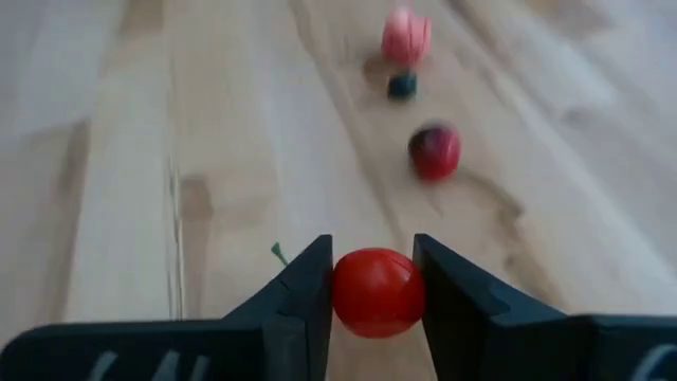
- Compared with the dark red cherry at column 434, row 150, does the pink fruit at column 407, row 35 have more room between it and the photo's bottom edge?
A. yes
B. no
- A. yes
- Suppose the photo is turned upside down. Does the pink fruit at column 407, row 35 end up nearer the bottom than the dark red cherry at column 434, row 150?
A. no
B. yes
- B. yes
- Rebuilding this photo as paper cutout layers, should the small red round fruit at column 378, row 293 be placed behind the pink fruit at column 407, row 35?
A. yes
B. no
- B. no
